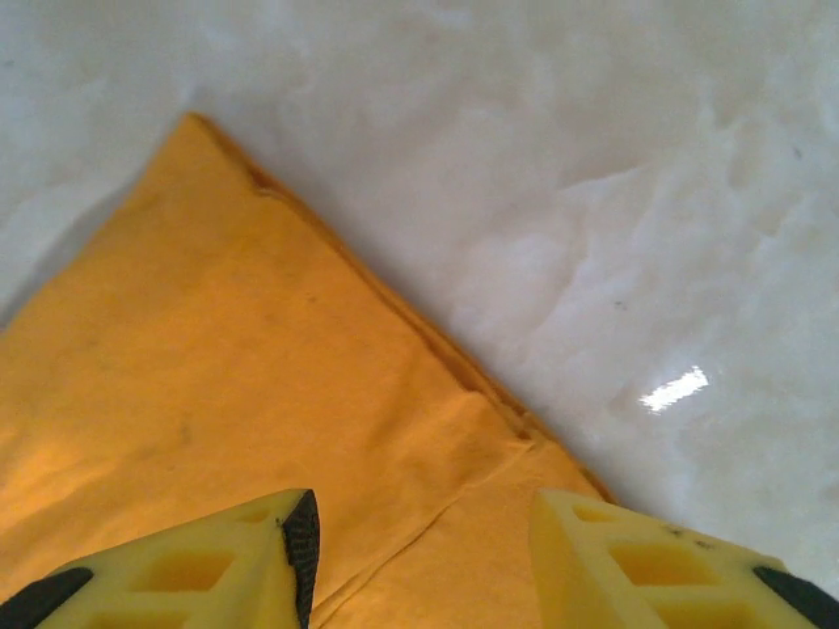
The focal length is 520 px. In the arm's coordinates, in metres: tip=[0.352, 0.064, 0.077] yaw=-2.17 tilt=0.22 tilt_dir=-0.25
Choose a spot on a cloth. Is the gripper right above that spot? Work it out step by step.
Cloth: at (214, 361)
Where the gripper would land: (437, 383)
Gap right in the image: about -0.071 m
Gap up in the image: about 0.005 m
Image right, in the arm's axes = (cos(yaw), sin(yaw)) = (cos(-2.17), sin(-2.17)) = (-0.564, -0.826)
Image up, in the arm's axes = (-sin(yaw), cos(yaw)) = (0.826, -0.564)
Move = gap right * image right + gap up * image up = -0.071 * (-0.564, -0.826) + 0.005 * (0.826, -0.564) = (0.044, 0.056) m
New position = tip + move = (0.352, 0.064) + (0.044, 0.056) = (0.396, 0.120) m
Length of the move = sqrt(0.044^2 + 0.056^2) = 0.071 m
Lined up (within 0.02 m)? 0.071 >= 0.02, so no
